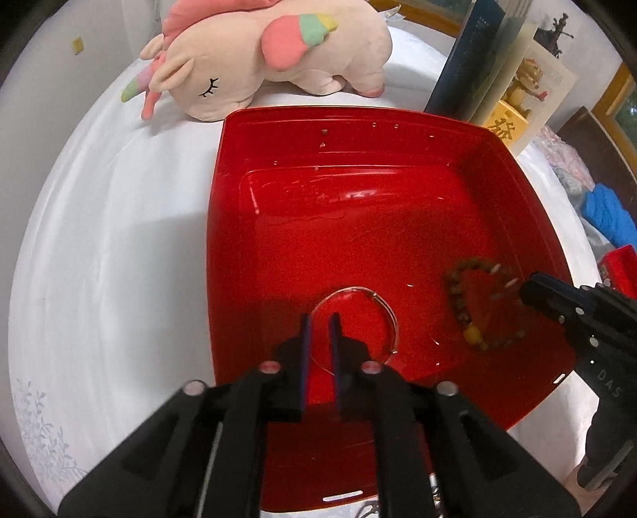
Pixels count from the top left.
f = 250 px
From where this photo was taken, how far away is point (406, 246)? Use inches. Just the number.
7.5

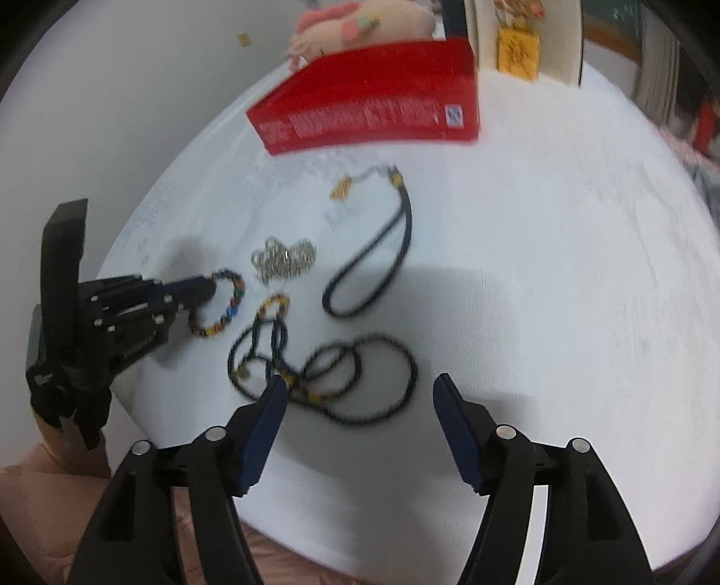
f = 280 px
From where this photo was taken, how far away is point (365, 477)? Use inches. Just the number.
4.8

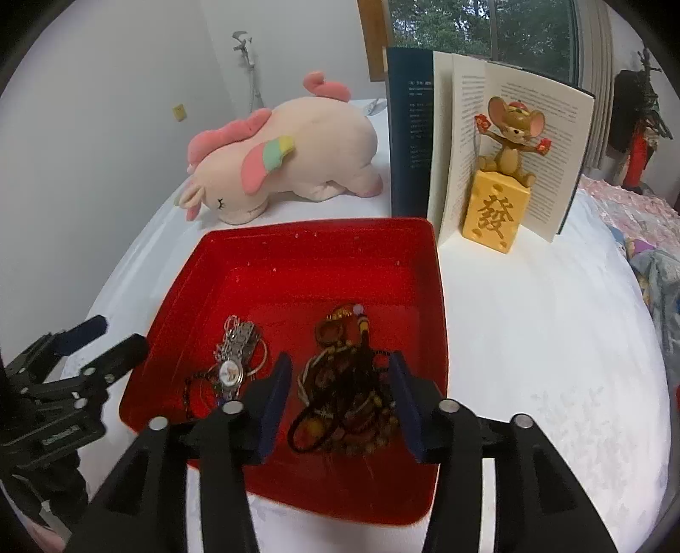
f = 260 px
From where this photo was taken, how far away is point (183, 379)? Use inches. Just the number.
9.2

